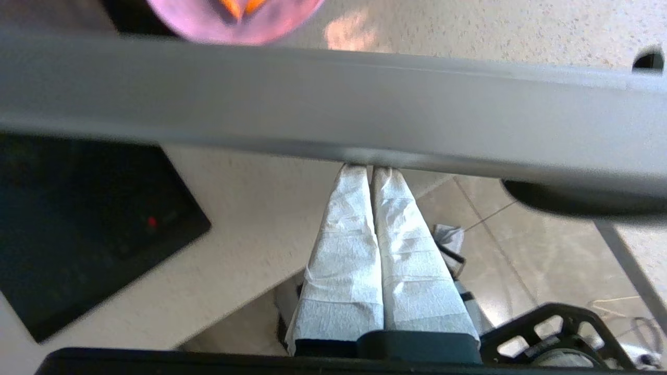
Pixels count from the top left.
Q: what is distance of the lilac plate at pixel column 232, row 23 to the camera
Options: 32 cm | 15 cm
A: 32 cm
Q: What's the distance to the point at column 565, row 233 from the camera position?
Options: 54 cm | 239 cm | 503 cm | 114 cm
A: 114 cm
Q: What's the depth of the point at column 273, row 258 in this frame?
Options: 18 cm | 9 cm | 38 cm
A: 38 cm
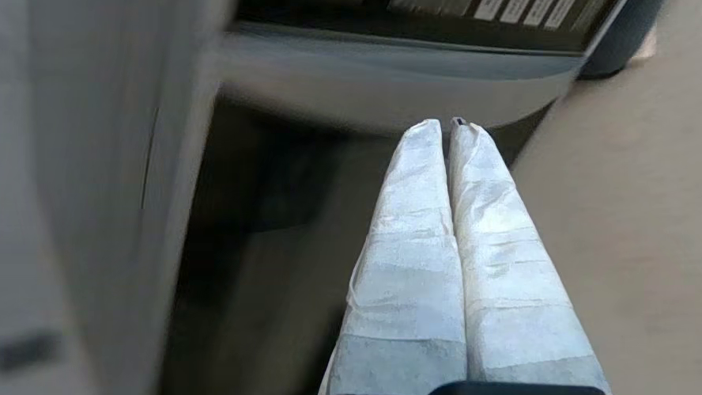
Q: what is distance of the point at column 609, row 127 to the camera
Options: 35 cm | 5 cm | 9 cm | 18 cm
A: 35 cm
Q: What's the distance to the point at column 643, row 221 from the camera position?
Options: 256 cm | 67 cm | 131 cm | 34 cm
A: 34 cm
Q: What's the depth of the point at column 698, row 189 in this frame?
Options: 8 cm | 31 cm | 16 cm | 60 cm
A: 31 cm
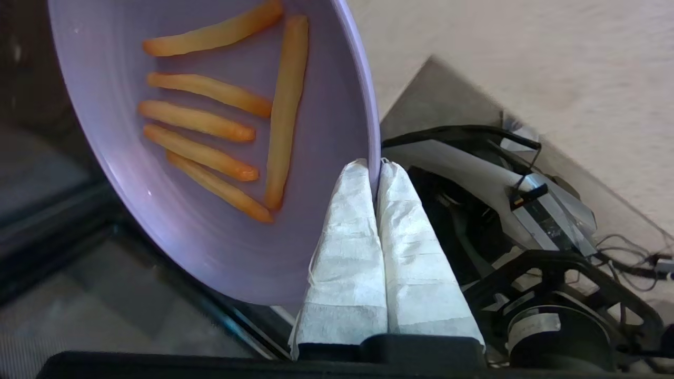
Q: what is distance of the plate at pixel column 210, row 246 to the camera
Options: 21 cm | 9 cm
A: 21 cm
Q: What's the distance to the point at column 164, row 95 from the camera position?
Options: 85 cm | 10 cm | 20 cm | 42 cm
A: 20 cm
Q: What's the depth of the point at column 514, row 29 in this frame?
Options: 24 cm | 5 cm | 8 cm | 14 cm
A: 24 cm
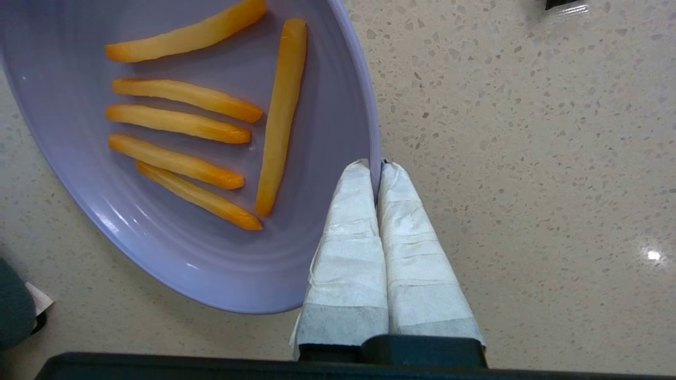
Q: what is distance of the point at column 290, row 73 to the camera
Options: 4 cm | 15 cm | 6 cm | 9 cm
A: 15 cm
Q: What's the distance to the bench at pixel column 528, row 159 from the camera position?
Options: 90 cm | 19 cm | 41 cm | 9 cm
A: 19 cm
Q: What's the depth of the point at column 559, row 88 in this frame?
Options: 32 cm | 59 cm | 9 cm | 17 cm
A: 17 cm
